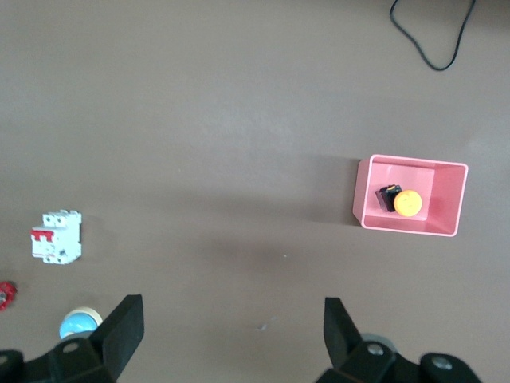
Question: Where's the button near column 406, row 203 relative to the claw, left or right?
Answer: Right!

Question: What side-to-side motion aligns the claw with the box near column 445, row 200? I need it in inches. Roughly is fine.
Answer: 12 in to the right, roughly.

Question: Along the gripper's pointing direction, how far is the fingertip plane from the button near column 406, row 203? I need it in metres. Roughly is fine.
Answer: 0.28 m in the pointing direction.

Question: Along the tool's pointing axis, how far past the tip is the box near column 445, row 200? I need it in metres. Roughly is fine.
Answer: About 0.32 m, forward only.

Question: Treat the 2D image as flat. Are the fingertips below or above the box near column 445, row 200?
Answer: The fingertips appear below the box near column 445, row 200 in the 2D image.

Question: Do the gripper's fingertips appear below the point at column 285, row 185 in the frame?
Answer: Yes.

